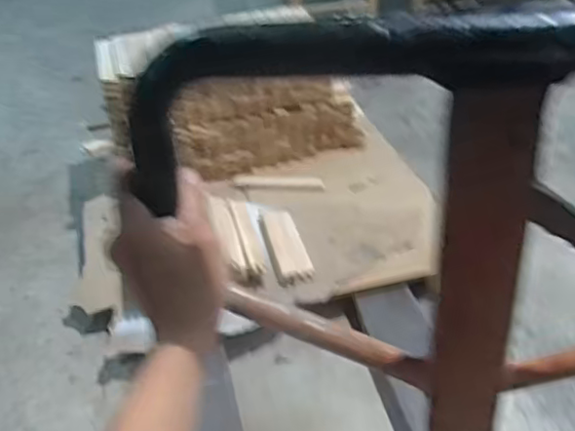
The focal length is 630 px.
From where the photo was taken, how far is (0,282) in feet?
6.094

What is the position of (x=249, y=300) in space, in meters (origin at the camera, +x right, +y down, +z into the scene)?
(-0.025, 0.057, 0.420)

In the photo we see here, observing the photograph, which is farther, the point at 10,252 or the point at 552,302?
the point at 10,252

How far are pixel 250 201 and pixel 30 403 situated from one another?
2.659 ft

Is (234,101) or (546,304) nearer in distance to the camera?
(546,304)

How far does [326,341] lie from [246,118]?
1.591m

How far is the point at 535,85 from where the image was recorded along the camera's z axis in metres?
0.299

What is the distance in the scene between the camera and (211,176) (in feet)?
6.717

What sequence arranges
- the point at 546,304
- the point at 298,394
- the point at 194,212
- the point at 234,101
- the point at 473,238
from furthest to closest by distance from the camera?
the point at 234,101, the point at 546,304, the point at 298,394, the point at 194,212, the point at 473,238

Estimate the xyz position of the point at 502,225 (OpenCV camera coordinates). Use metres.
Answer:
(0.117, 0.006, 0.344)

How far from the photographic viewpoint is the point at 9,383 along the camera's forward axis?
1.609 metres

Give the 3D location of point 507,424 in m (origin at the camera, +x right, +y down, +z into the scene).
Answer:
(0.522, 0.496, 1.471)

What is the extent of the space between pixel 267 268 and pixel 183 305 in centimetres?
130.9

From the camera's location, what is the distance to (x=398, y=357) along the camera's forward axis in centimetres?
41.9

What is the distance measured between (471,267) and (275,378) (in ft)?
4.387

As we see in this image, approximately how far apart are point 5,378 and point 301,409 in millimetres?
778

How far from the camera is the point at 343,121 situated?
2.034 m

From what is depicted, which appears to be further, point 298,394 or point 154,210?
point 298,394

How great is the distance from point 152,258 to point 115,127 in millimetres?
1609

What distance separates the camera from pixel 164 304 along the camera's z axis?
14.81 inches

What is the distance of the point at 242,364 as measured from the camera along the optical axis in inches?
64.93

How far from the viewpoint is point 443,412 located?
1.442ft

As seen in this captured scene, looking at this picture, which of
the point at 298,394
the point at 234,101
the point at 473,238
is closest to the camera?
the point at 473,238
